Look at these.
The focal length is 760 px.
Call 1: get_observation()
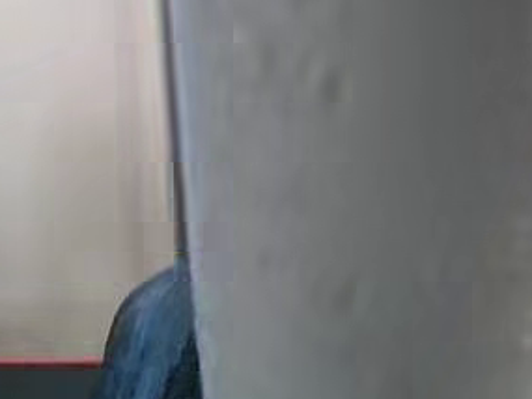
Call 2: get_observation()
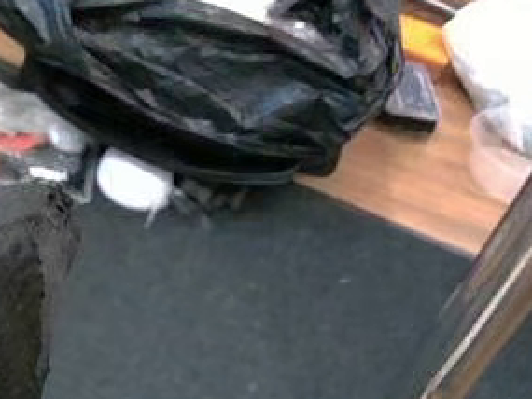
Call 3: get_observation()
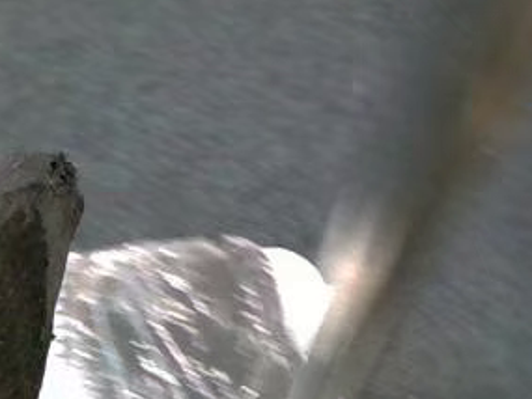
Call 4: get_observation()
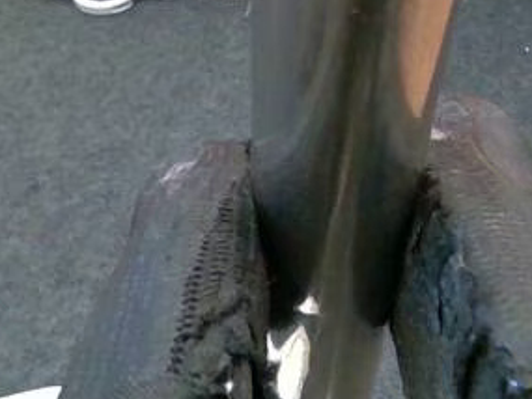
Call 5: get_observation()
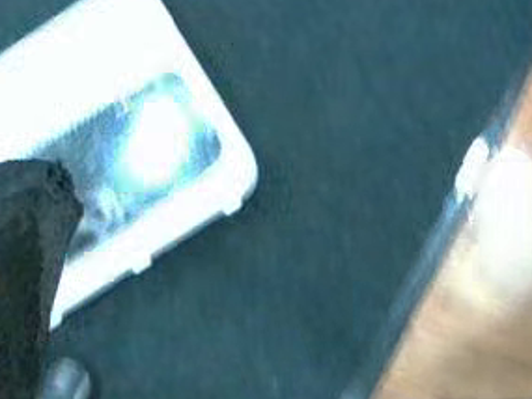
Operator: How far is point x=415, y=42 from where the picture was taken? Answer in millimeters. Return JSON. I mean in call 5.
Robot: {"estimate_mm": 718}
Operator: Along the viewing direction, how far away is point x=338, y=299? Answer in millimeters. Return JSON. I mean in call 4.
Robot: {"estimate_mm": 81}
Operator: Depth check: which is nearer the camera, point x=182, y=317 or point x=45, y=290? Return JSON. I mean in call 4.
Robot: {"estimate": "point x=182, y=317"}
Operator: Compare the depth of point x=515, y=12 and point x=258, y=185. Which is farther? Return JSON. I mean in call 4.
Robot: {"estimate": "point x=515, y=12"}
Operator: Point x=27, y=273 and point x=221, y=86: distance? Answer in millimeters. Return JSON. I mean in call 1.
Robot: {"estimate_mm": 834}
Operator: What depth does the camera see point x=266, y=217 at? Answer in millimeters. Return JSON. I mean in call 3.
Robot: {"estimate_mm": 437}
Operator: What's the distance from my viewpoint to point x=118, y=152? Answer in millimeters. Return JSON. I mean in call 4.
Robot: {"estimate_mm": 527}
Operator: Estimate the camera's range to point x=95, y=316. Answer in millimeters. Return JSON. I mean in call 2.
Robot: {"estimate_mm": 761}
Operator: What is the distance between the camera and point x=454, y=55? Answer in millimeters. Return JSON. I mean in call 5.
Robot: {"estimate_mm": 719}
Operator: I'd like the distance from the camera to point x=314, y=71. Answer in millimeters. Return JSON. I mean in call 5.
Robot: {"estimate_mm": 705}
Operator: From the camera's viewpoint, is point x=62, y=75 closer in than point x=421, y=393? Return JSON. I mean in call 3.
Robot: {"estimate": false}
